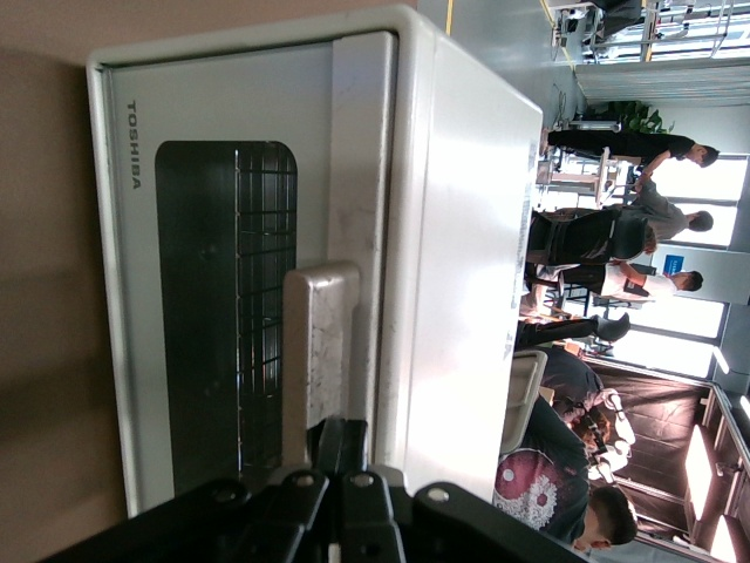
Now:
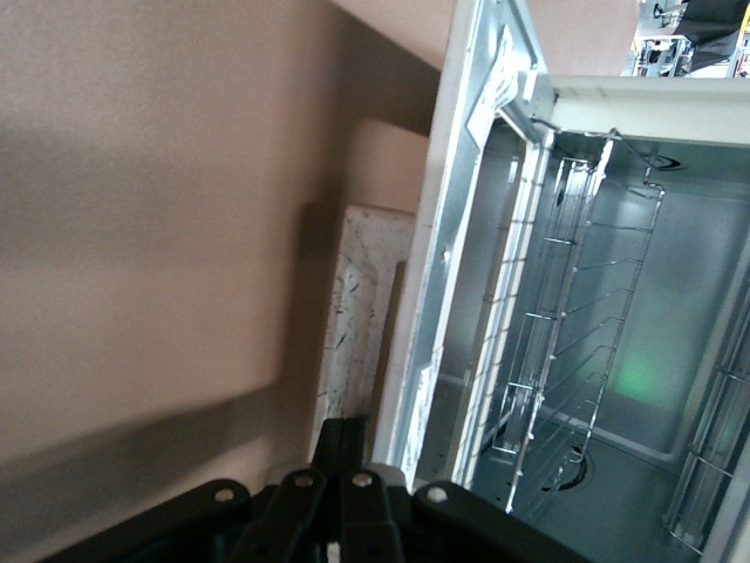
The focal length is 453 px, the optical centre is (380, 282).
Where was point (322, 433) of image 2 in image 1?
on the gripper
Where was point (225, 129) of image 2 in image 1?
out of view
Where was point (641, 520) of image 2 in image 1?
hidden
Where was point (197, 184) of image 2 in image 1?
out of view
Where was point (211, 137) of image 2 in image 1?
out of view
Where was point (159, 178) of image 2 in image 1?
out of view
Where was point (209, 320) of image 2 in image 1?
out of view
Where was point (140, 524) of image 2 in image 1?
on the gripper
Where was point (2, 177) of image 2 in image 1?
out of view
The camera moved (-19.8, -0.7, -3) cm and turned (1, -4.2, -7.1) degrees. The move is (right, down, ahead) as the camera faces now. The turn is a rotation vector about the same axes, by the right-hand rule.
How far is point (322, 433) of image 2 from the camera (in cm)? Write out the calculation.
Same point in image 1: it moves with the camera, so can't triangulate
Estimated depth ≈ 13.5 cm
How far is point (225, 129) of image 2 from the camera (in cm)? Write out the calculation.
Same point in image 1: out of view, so can't triangulate
Estimated depth ≈ 14.2 cm
